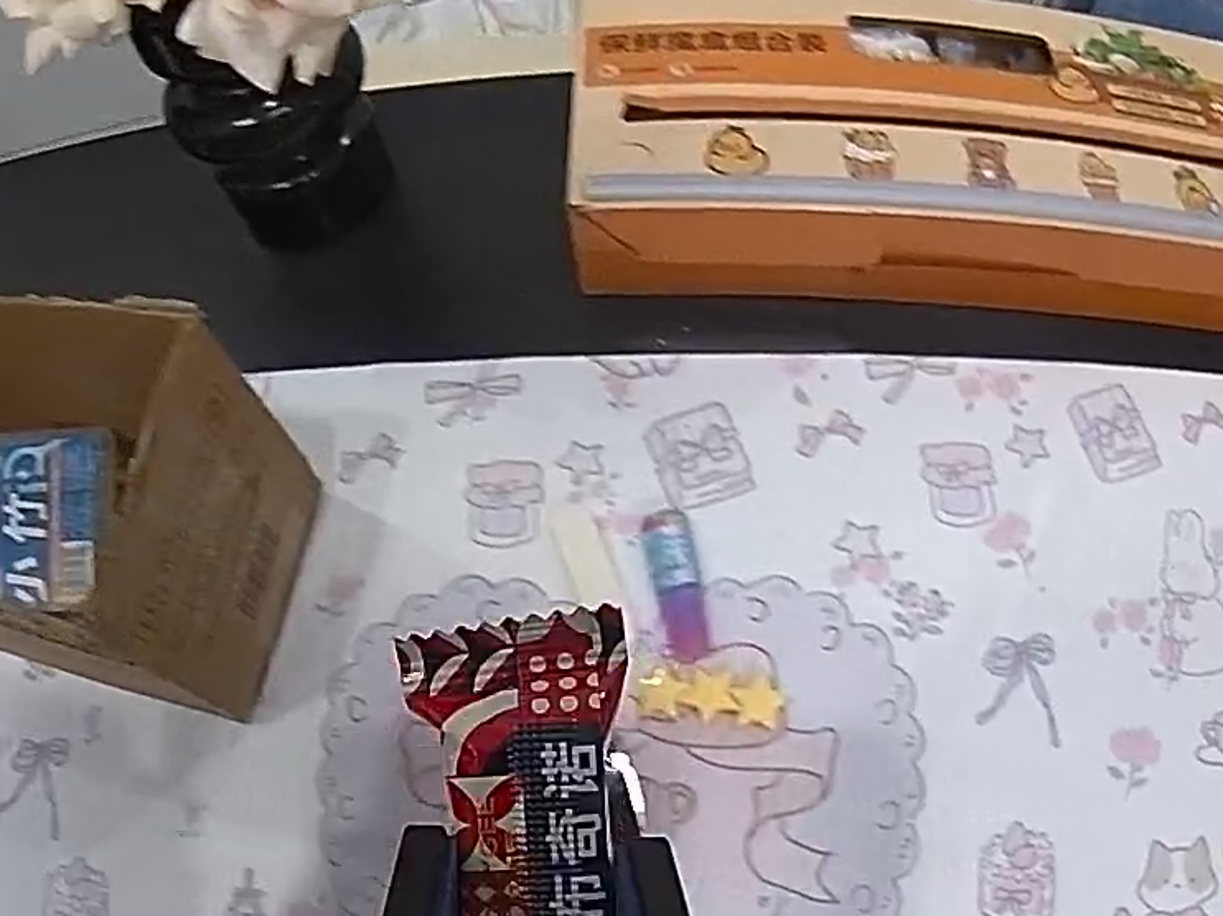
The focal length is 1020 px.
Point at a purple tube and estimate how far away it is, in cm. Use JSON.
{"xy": [670, 554], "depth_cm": 37.7}
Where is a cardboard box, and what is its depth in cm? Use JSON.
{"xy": [762, 137], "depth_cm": 36.8}
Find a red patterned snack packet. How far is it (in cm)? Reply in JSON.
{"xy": [523, 696], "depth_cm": 12.1}
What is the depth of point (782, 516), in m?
0.393
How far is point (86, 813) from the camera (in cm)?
39.6
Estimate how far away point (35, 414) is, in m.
0.415
